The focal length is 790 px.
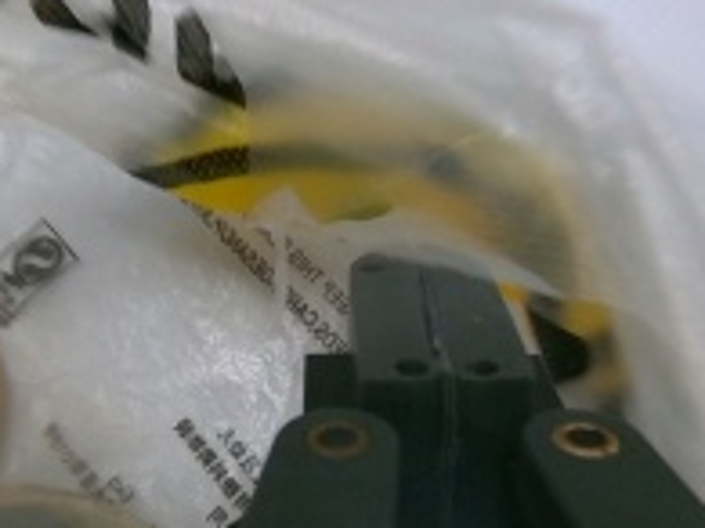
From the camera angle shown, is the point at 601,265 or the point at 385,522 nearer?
the point at 385,522

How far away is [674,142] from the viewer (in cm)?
16.9

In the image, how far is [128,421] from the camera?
15.4cm

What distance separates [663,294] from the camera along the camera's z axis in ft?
0.490

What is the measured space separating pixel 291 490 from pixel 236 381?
0.093 metres

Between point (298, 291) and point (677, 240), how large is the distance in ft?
0.253

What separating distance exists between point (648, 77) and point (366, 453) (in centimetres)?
13.9

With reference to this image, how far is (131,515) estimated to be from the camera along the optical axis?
0.482ft

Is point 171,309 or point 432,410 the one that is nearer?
point 432,410

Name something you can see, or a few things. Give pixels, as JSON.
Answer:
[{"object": "printed bag film", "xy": [121, 12]}]

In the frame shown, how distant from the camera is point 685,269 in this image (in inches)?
6.06

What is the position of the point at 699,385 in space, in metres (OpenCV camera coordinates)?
(0.062, 0.022, 0.140)

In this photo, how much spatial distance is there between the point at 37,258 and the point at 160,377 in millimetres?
41

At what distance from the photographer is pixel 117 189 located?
6.89 inches

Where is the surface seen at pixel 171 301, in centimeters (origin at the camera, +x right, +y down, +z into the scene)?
(-3.8, 0.8, 16.3)

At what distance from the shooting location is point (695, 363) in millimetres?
142

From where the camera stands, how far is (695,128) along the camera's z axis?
0.171m

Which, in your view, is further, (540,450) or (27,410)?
(27,410)
